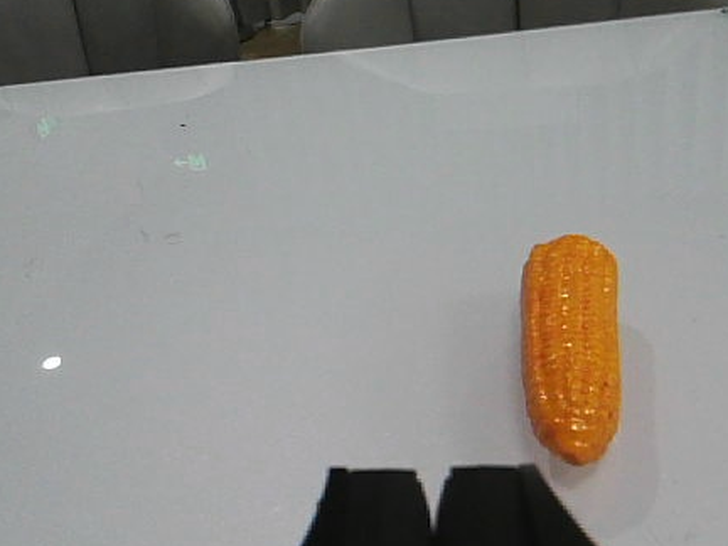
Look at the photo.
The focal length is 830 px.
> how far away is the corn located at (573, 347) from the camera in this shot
Depth: 33.3 cm.
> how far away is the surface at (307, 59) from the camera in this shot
Depth: 87.6 cm.
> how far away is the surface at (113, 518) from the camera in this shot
Depth: 34.6 cm.
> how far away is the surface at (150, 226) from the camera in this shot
Depth: 58.4 cm.
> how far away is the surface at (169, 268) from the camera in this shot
Depth: 52.8 cm.
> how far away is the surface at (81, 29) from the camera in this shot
Depth: 124.2 cm.
